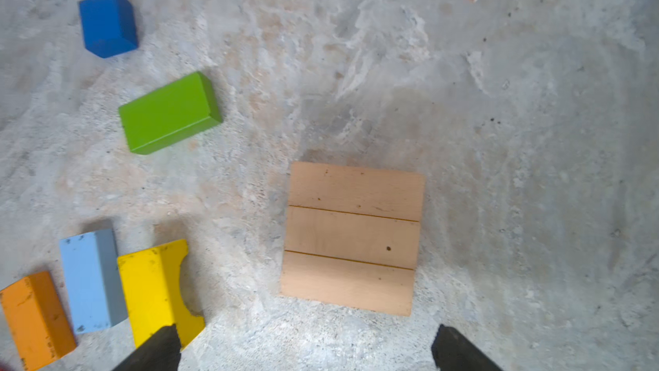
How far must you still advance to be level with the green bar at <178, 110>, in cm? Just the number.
10.8
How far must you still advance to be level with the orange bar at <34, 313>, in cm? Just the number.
6.9
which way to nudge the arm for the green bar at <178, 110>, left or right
left
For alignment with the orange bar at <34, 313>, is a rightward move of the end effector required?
No.
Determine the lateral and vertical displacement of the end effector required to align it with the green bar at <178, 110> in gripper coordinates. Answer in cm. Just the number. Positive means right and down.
-7.8, -5.5
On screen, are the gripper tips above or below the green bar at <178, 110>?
Below.
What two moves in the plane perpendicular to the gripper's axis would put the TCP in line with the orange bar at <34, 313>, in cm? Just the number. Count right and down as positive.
-18.8, 6.7
